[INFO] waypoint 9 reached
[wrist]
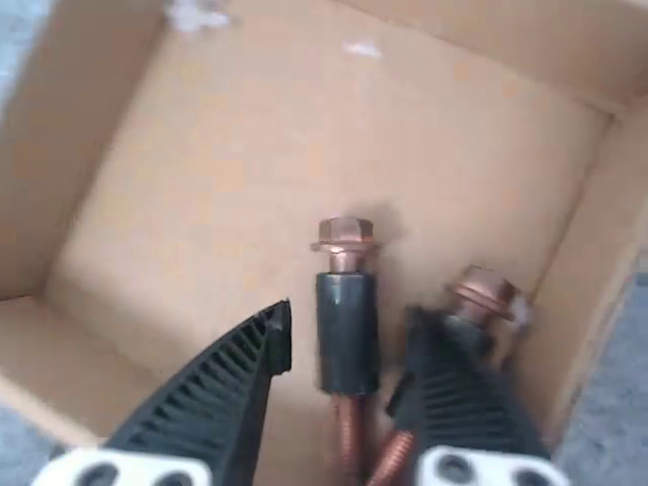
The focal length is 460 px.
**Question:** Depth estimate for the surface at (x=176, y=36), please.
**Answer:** approximately 16.7 centimetres

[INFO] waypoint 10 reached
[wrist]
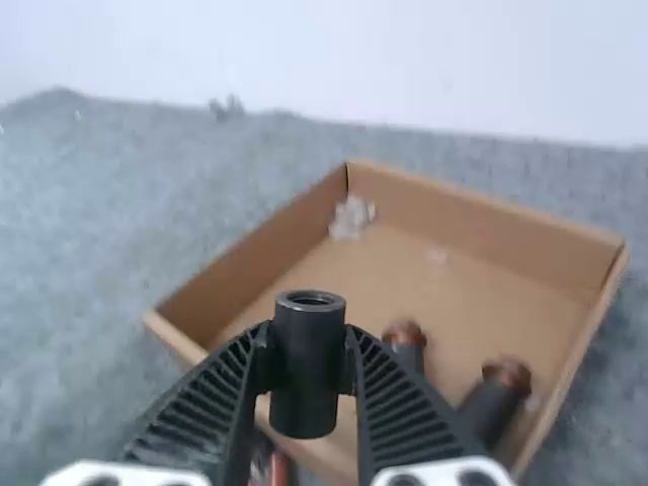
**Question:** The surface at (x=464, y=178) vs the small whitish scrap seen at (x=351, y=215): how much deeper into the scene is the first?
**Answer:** approximately 4.5 centimetres

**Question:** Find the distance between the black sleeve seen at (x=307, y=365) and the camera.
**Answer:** approximately 11.0 centimetres

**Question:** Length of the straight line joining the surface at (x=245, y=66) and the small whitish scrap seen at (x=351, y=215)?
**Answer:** approximately 23.3 centimetres

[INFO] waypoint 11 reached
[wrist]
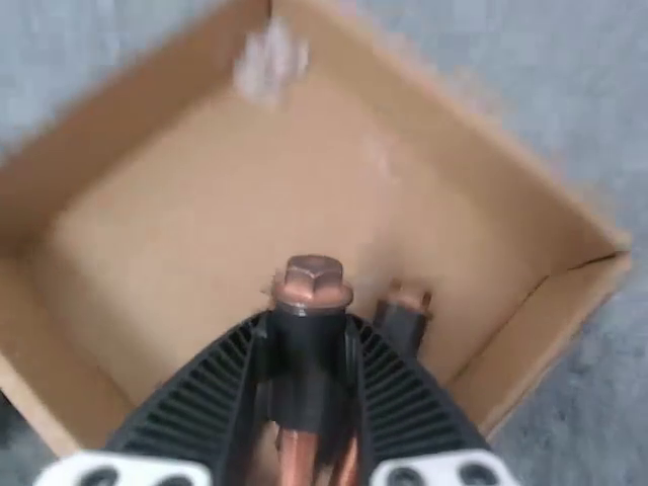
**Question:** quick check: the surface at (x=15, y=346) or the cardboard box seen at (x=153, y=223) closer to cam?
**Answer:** the surface at (x=15, y=346)

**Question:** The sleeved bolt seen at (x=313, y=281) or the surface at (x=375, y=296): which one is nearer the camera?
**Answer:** the sleeved bolt seen at (x=313, y=281)

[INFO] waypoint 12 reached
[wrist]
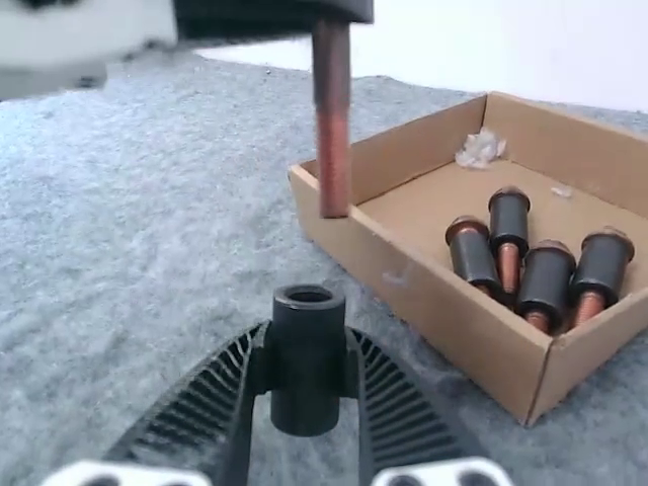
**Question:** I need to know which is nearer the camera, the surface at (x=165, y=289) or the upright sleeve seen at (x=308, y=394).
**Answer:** the upright sleeve seen at (x=308, y=394)

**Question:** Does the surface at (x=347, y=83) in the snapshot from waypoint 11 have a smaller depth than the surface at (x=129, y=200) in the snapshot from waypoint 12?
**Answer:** yes

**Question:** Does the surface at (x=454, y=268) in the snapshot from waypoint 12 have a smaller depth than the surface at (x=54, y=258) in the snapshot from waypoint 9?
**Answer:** no

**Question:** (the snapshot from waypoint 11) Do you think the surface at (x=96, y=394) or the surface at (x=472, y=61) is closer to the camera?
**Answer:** the surface at (x=96, y=394)

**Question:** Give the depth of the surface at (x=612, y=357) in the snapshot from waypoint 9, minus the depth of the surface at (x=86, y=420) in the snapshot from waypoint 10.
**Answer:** -7.7 centimetres

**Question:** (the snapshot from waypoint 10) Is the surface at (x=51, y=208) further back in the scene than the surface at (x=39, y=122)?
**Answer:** no

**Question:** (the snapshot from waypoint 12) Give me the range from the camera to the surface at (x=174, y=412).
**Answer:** approximately 8.7 centimetres

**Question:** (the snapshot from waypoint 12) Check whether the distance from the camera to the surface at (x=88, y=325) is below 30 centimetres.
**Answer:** yes

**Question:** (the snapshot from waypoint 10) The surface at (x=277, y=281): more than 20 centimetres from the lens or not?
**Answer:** yes

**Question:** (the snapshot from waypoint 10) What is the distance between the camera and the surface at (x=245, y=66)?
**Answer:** approximately 43.4 centimetres

